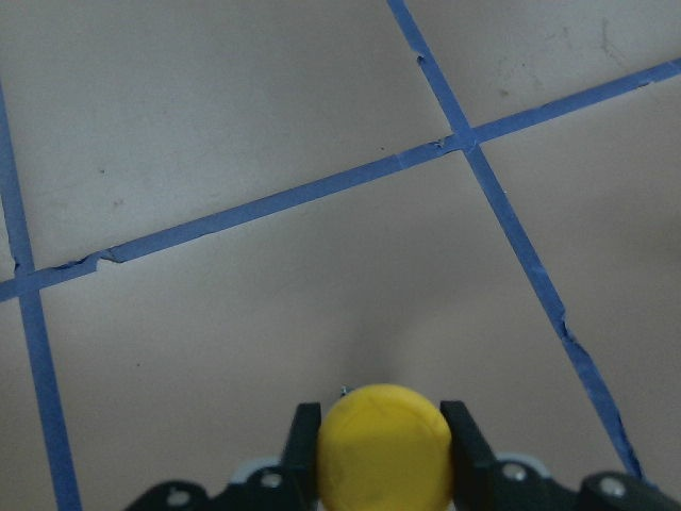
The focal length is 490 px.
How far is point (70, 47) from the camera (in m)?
0.293
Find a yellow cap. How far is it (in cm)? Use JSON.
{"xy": [384, 441], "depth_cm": 13.8}
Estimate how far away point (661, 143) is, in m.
0.272
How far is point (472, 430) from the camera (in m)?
0.137
